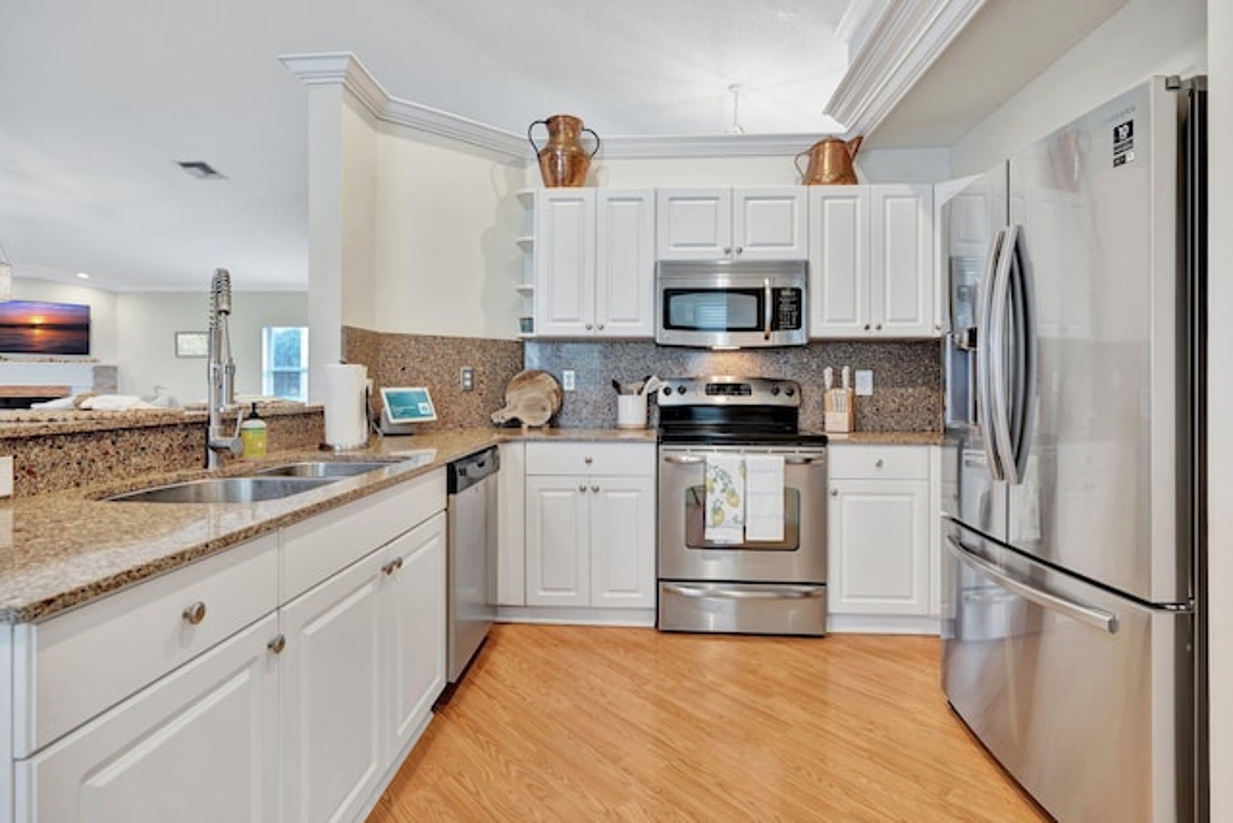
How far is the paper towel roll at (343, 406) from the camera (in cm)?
242.6
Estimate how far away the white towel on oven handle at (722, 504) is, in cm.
279.1
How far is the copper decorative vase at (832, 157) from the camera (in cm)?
317.4
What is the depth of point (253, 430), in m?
2.10
